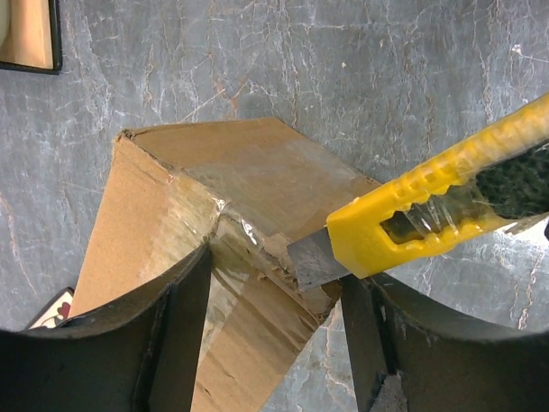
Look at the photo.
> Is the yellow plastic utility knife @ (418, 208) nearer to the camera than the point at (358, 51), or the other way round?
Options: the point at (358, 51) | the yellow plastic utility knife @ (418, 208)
the yellow plastic utility knife @ (418, 208)
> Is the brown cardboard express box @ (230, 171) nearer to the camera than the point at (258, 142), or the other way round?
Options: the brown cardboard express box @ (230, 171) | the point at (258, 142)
the brown cardboard express box @ (230, 171)
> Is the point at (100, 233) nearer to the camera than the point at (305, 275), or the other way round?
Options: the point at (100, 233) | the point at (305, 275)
the point at (305, 275)
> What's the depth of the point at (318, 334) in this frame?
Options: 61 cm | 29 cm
29 cm
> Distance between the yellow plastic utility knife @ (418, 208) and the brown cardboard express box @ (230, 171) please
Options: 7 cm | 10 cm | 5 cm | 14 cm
10 cm
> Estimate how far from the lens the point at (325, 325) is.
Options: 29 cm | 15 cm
29 cm
